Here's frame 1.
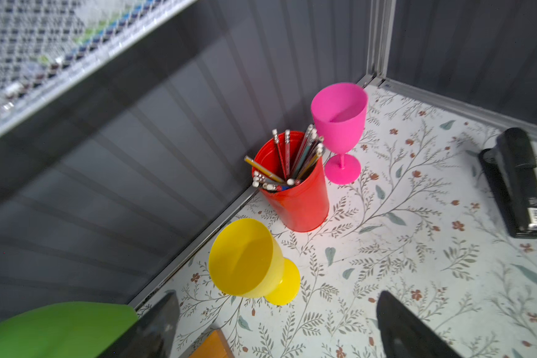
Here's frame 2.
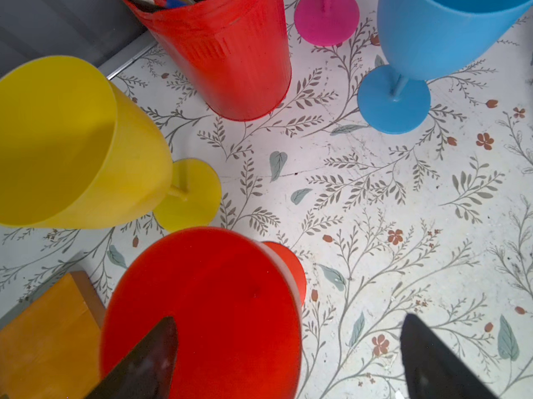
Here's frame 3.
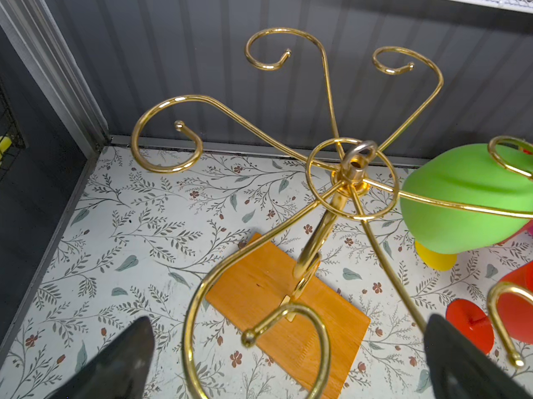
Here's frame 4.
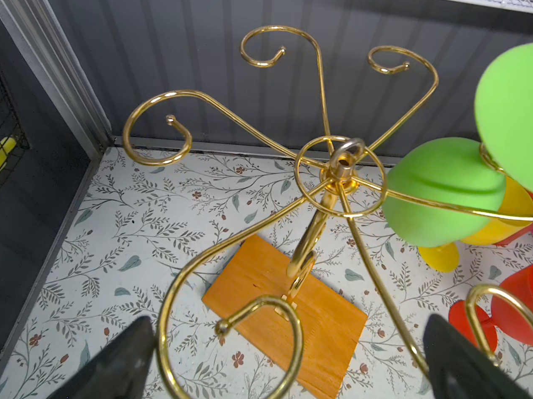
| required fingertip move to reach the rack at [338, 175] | Right by 32 millimeters, up by 9 millimeters and forward by 88 millimeters. |
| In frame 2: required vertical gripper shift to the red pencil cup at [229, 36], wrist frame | Up by 78 millimeters. |
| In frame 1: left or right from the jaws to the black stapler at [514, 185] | Right. |
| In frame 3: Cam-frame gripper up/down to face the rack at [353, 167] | Up. |
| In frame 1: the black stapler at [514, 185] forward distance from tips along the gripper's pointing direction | 208 millimeters. |
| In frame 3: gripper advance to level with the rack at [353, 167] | 89 millimeters. |
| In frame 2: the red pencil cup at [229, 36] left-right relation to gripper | Left. |
